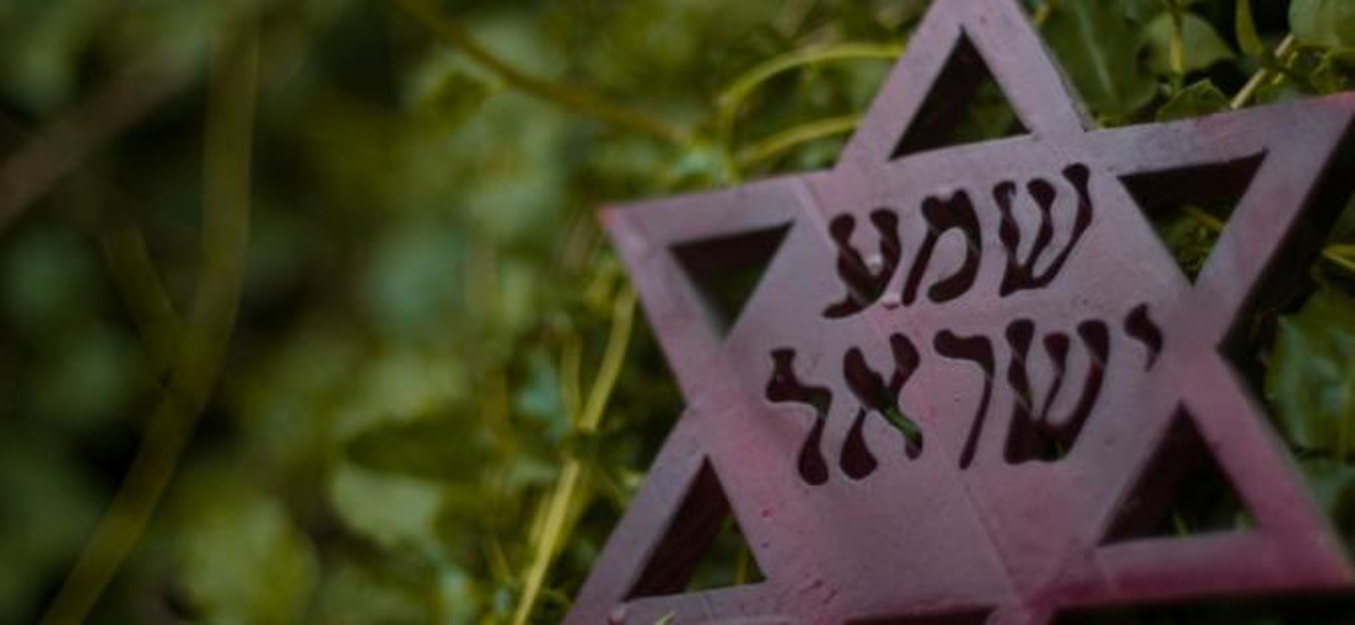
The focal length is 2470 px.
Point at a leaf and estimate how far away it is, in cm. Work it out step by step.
Position in the image: (421, 450)
Opposite edges: (346, 448), (484, 450)
Apparent size = sqrt((484 - 346)^2 + (450 - 448)^2) = 138 px
Real size: about 5.0 cm
Depth = focal length * real size / apparent size = 2470 * 5.0 / 138 = 89.5 cm
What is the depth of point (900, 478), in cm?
71.2
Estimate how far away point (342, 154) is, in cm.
107.4
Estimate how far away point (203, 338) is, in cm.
104.4
